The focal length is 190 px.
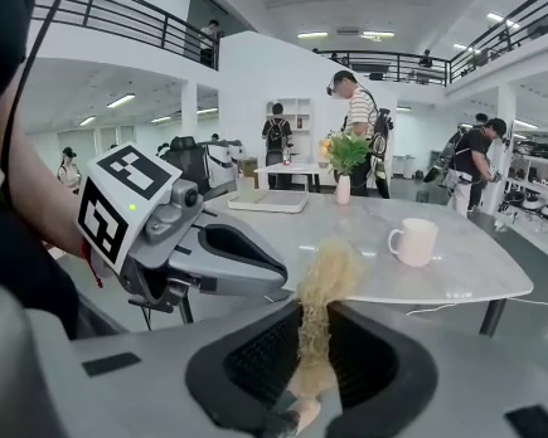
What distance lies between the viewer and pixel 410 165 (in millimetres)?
3903

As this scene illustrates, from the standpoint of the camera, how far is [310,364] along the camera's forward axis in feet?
0.35

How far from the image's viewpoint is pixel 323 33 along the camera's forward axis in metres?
3.83

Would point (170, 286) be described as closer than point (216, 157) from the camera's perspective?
Yes

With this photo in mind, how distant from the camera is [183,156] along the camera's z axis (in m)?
2.39

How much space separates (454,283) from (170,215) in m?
0.48

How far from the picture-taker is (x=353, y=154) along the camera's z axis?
0.63 m

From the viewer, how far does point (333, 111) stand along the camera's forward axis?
3.12 m

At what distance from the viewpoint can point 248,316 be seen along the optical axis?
0.09 m

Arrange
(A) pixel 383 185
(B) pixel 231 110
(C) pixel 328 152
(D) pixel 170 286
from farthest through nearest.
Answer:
(B) pixel 231 110 > (A) pixel 383 185 > (C) pixel 328 152 > (D) pixel 170 286

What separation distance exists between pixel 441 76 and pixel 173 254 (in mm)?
6070

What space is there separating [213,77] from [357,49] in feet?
12.43

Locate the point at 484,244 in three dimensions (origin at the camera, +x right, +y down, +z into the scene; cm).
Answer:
(61.1, 9.3, 35.1)

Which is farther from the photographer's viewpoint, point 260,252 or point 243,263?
point 260,252

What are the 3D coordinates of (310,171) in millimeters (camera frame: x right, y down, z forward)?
(311, -414, 1611)

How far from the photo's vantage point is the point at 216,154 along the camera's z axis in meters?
3.28

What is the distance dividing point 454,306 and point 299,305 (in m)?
0.36

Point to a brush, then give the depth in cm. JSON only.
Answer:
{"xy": [325, 276], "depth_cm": 10.1}
